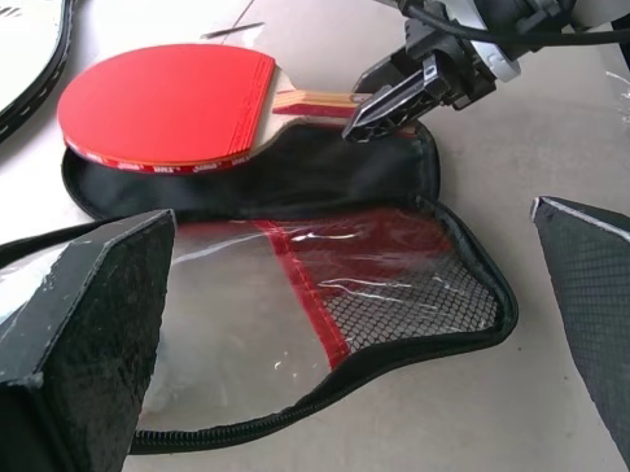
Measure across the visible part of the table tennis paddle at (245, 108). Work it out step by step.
Physical span: about 19.2 cm
Edges: (58, 108), (353, 108)
Span in pixels = 353 - 58 = 295 px
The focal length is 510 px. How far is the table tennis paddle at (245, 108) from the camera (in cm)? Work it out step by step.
Distance = focal length * physical span / span in pixels = 510 * 19.2 / 295 = 33.2 cm
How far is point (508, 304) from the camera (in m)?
0.264
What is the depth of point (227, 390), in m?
0.243
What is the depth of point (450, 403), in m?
0.239
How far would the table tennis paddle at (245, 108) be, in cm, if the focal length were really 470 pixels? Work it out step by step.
Distance = focal length * physical span / span in pixels = 470 * 19.2 / 295 = 30.6 cm
